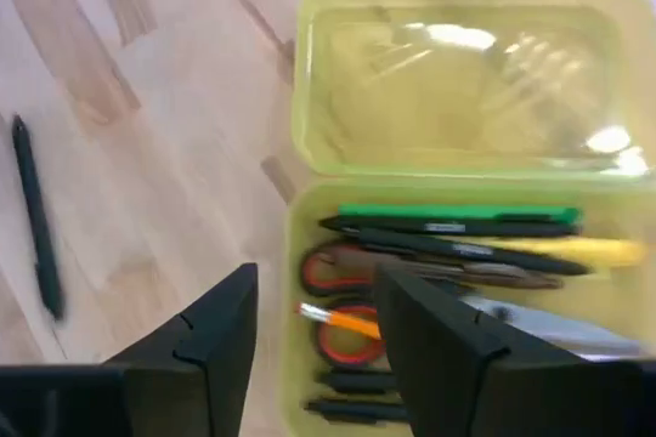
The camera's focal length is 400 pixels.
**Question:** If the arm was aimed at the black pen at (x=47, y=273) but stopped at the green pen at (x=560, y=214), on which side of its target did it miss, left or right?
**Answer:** Right.

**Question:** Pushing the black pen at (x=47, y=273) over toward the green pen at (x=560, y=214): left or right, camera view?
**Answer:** Right.

